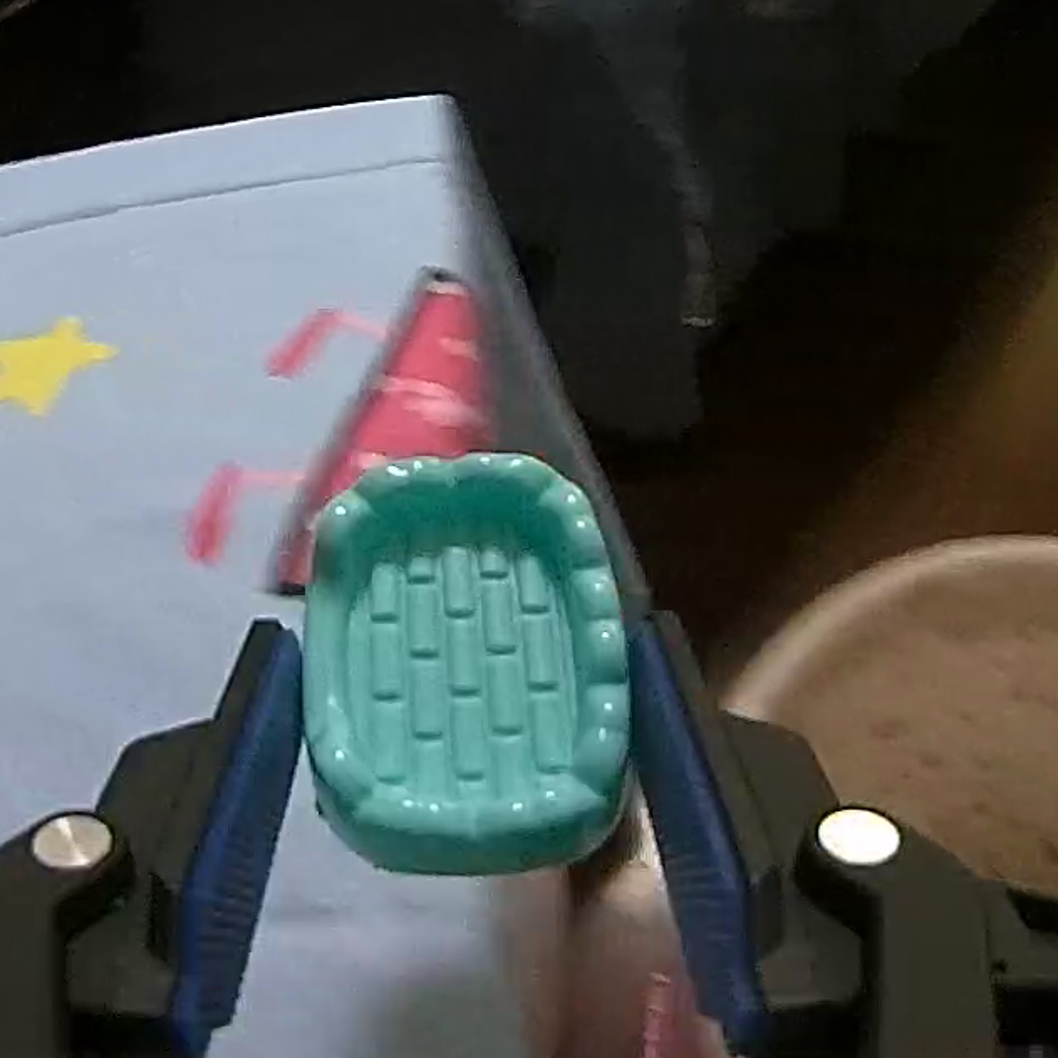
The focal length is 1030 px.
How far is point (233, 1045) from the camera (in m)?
0.148
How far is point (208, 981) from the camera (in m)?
0.067
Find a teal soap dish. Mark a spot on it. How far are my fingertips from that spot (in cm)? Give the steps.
Where the fingertips would meet: at (478, 669), depth ~ 12.9 cm
Teal soap dish: at (470, 710), depth ~ 11.3 cm
Ahead = object depth - fingertip depth = 11.3 - 12.9 = -1.6 cm
Right of the fingertips ~ -0.1 cm
Down from the fingertips ~ 0.0 cm
Total distance = sqrt(ahead**2 + right**2 + down**2) = sqrt((-1.6)**2 + (-0.1)**2 + 0.0**2) = 1.6 cm
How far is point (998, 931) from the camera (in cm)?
6.6
